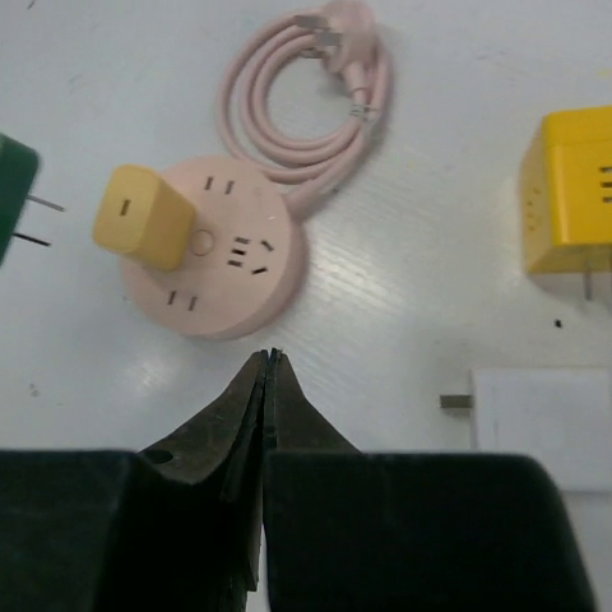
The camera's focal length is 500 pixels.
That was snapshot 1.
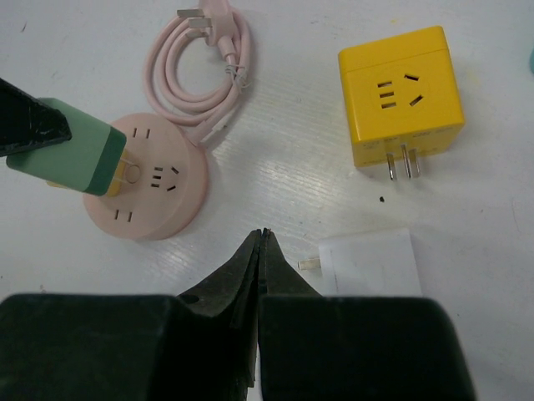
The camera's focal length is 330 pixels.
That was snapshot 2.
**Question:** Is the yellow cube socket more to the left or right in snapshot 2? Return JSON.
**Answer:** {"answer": "right"}

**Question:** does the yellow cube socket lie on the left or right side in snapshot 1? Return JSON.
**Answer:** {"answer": "left"}

